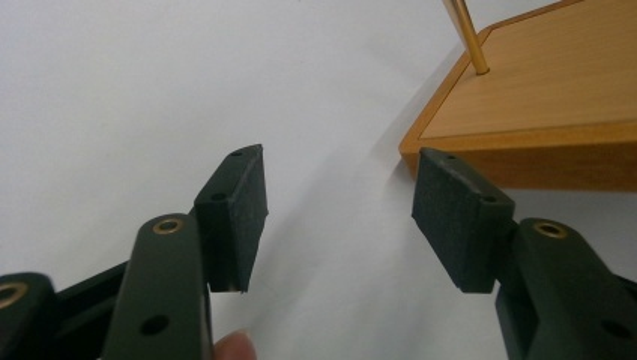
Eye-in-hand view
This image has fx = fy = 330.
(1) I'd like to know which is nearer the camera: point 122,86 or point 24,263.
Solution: Point 24,263 is closer.
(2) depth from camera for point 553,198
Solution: Around 15.7 centimeters.
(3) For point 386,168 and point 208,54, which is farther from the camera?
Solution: Probably point 208,54.
